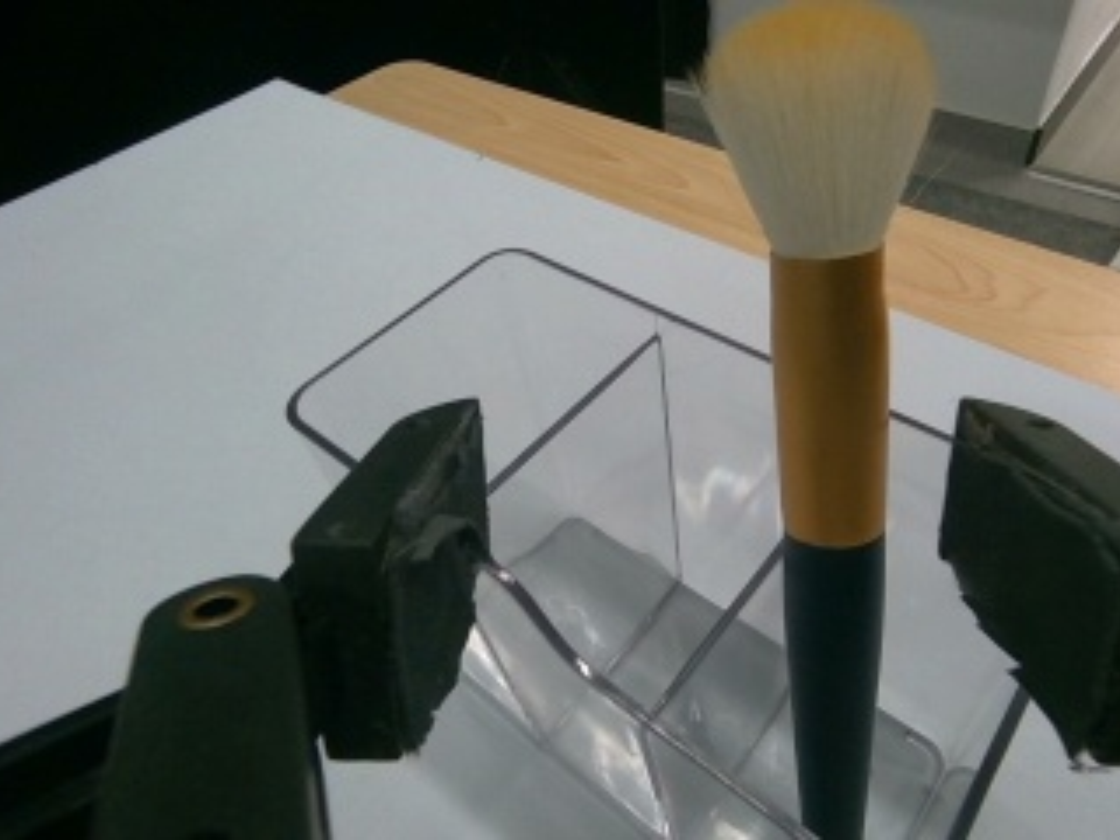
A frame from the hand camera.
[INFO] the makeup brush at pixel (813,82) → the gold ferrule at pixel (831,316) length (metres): 0.03
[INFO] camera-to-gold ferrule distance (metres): 0.10
